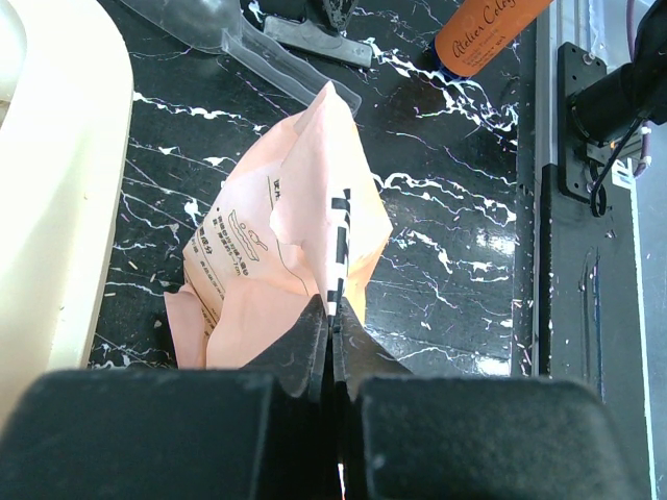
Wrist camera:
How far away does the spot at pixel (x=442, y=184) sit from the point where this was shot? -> 374 millimeters
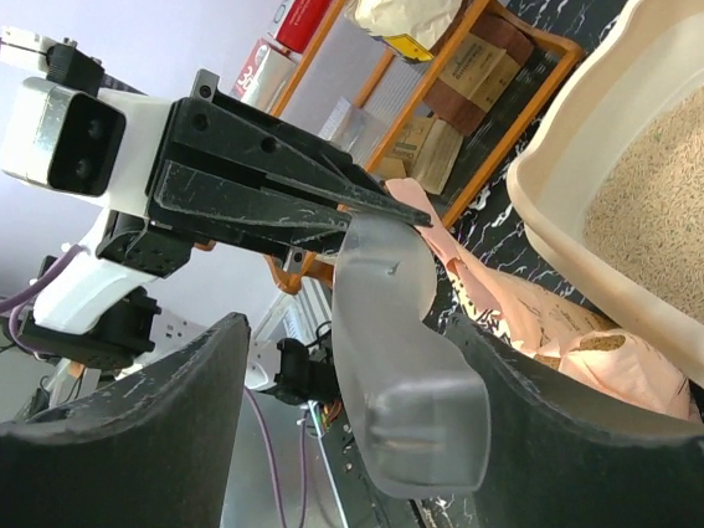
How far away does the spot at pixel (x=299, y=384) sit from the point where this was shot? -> 723 millimeters
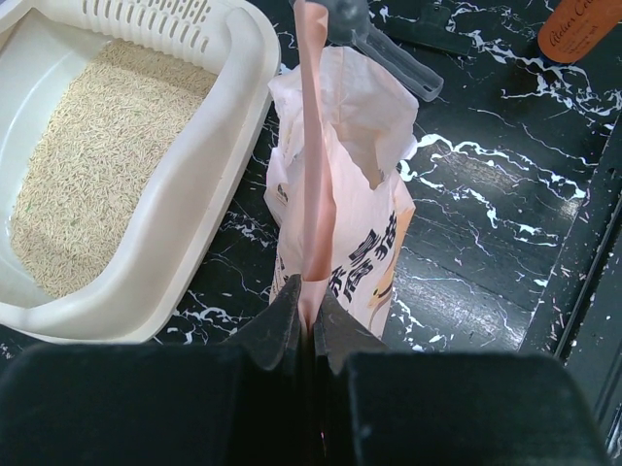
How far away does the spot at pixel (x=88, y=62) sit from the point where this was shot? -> 449 millimeters
